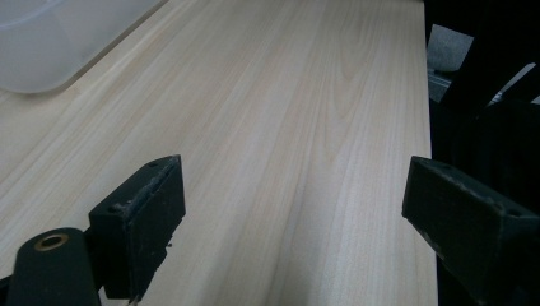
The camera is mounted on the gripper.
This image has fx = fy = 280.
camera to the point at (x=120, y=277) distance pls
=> Approximately 0.063 m.
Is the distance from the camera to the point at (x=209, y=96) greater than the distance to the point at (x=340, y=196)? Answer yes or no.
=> Yes.
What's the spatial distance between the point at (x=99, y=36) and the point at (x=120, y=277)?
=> Approximately 0.171 m.
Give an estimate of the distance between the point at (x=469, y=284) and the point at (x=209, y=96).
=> Approximately 0.165 m.
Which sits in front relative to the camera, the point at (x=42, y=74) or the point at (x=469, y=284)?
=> The point at (x=469, y=284).
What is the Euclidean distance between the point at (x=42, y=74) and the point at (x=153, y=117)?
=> Approximately 0.060 m.
